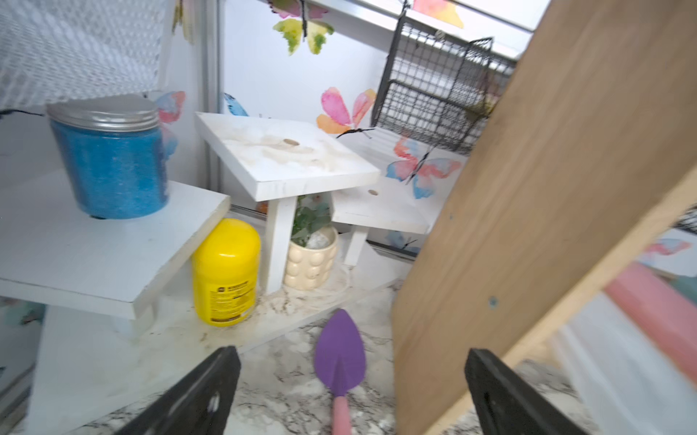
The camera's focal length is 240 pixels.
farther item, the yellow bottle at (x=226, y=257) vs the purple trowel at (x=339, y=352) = purple trowel
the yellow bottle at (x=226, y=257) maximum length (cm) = 12.6
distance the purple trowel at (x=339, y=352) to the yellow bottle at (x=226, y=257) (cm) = 19.2
